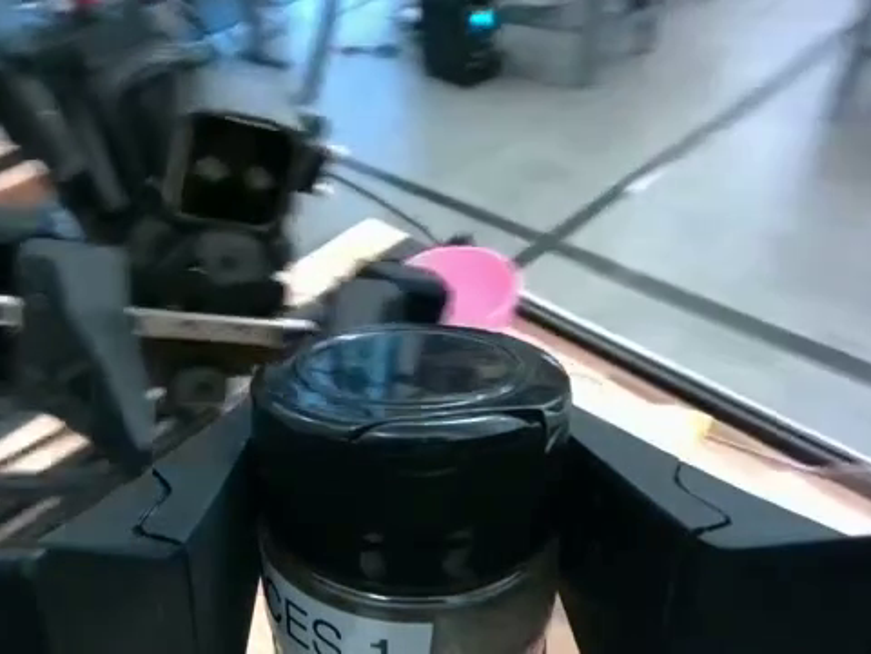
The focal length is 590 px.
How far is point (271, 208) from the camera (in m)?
0.220
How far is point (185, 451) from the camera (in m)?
0.081
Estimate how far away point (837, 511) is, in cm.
48.3
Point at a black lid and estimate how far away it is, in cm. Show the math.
Pixel: (411, 429)
Edge pixels: (253, 459), (552, 459)
Size in pixels = 552 - 253 = 299 px
Physical size ≈ 4.1 cm
Distance from the camera = focal length · physical size / size in pixels = 590 · 4.1 / 299 = 8.1 cm
